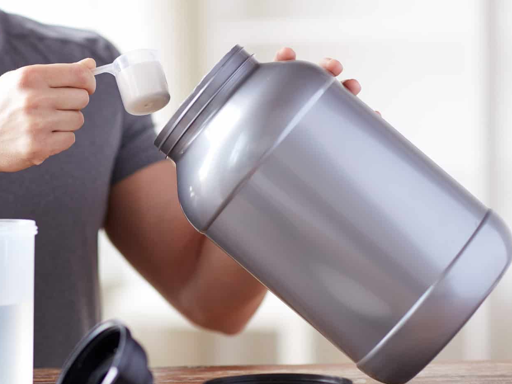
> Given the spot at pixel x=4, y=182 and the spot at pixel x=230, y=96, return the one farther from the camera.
The spot at pixel x=4, y=182.
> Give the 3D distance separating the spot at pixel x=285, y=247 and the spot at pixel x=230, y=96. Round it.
~14 centimetres.
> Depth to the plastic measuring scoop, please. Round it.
~119 centimetres.
